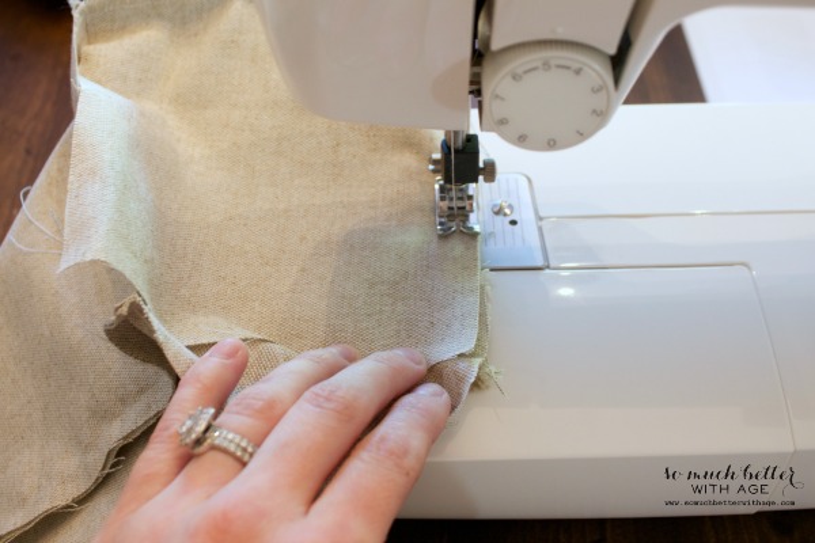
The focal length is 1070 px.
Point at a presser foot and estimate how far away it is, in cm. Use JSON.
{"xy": [459, 182], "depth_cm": 37.5}
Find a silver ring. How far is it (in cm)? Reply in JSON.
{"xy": [213, 436], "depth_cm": 31.6}
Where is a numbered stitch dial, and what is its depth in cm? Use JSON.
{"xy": [546, 94], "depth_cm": 31.4}
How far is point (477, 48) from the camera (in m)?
0.321
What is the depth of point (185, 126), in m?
0.415
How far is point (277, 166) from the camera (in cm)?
40.6
